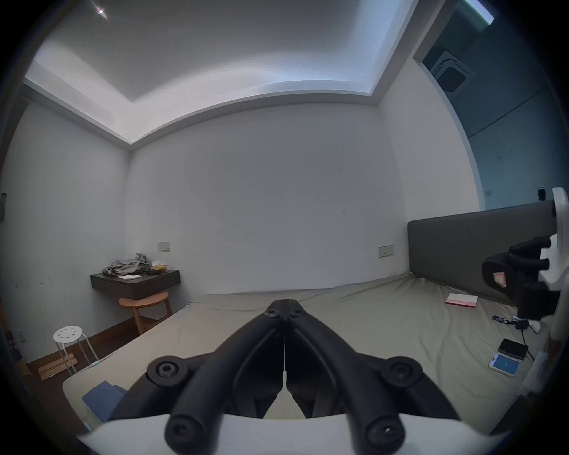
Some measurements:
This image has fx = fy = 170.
| the surface at (158, 261) z-depth | 1.34 metres. |
| the surface at (192, 351) distance to camera | 0.57 metres. |
| the surface at (260, 105) distance from lens | 1.45 metres. |
| depth reading for the surface at (360, 133) | 1.43 metres. |
| viewer distance to the surface at (286, 176) | 1.45 metres. |
| measured depth of the surface at (293, 248) | 1.42 metres. |
